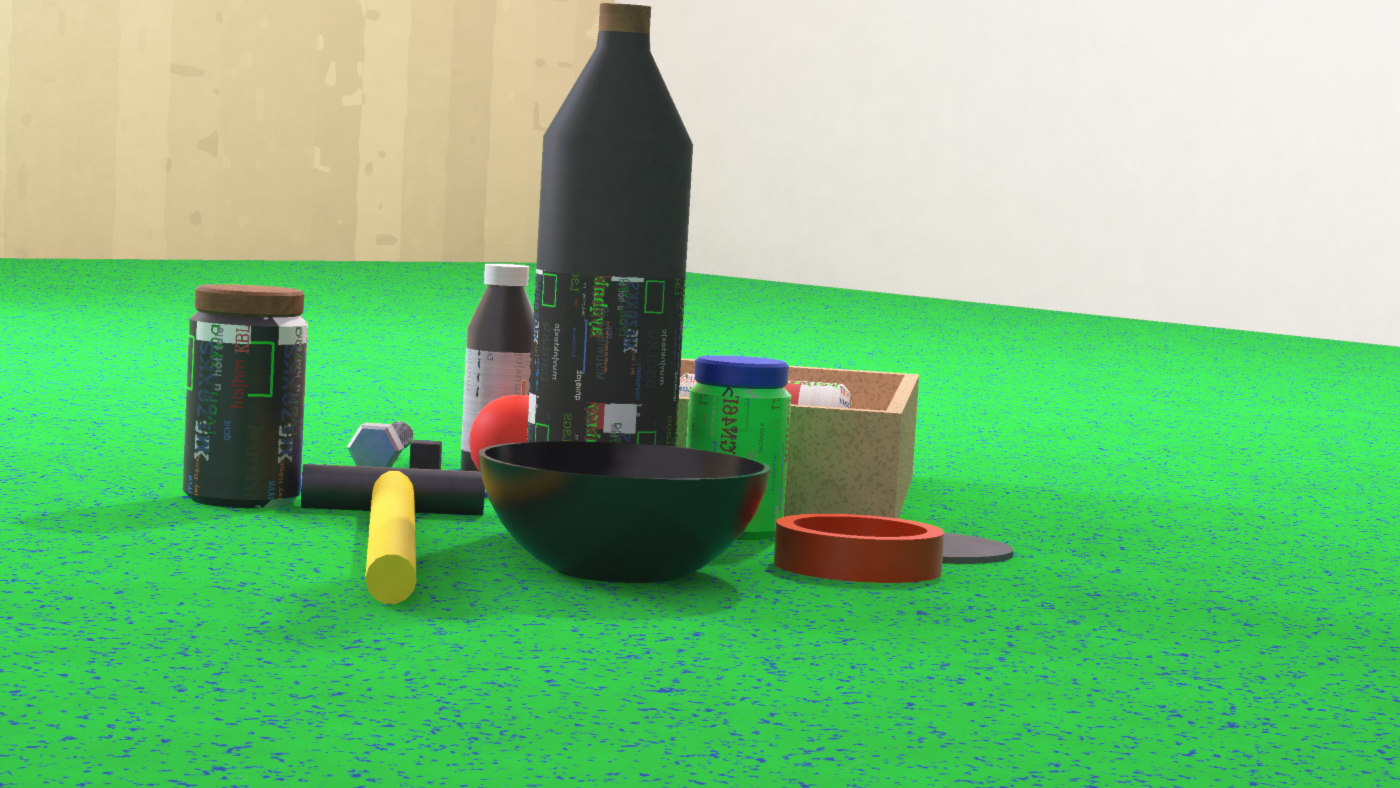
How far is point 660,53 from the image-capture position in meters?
4.80

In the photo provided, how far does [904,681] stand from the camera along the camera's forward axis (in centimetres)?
121.2

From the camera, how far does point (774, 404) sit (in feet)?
5.27

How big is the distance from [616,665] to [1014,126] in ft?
10.36

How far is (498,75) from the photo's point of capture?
4.68 m

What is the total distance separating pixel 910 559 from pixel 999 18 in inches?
114.32

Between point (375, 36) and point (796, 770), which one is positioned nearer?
point (796, 770)

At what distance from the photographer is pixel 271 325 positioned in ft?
5.29

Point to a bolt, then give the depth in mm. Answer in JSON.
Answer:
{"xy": [380, 443], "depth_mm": 1822}

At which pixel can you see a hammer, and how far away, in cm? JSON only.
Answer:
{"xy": [392, 512], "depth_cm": 146.6}

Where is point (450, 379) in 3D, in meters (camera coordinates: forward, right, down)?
(2.516, -0.232, -0.013)

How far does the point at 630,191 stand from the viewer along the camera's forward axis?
5.063 feet

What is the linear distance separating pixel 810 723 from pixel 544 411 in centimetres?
49.2

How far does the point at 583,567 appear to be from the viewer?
142.2 centimetres

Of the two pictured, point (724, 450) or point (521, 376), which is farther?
point (521, 376)

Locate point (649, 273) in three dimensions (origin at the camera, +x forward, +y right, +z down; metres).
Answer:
(1.553, -0.029, -0.069)

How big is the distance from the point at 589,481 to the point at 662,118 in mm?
267

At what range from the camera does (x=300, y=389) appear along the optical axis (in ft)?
5.37

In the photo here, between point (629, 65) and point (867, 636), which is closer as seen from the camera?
point (867, 636)
